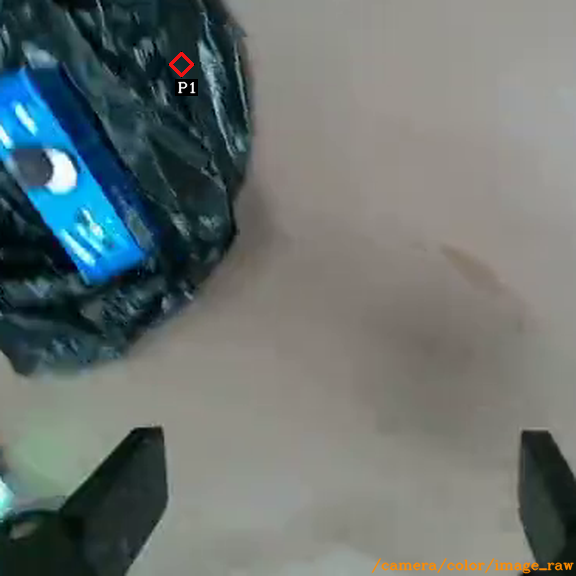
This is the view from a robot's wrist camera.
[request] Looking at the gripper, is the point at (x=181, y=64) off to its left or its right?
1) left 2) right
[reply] 1
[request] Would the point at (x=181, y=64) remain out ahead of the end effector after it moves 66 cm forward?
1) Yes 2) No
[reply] 2
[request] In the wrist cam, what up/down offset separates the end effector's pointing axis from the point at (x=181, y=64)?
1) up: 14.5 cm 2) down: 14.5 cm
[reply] 1
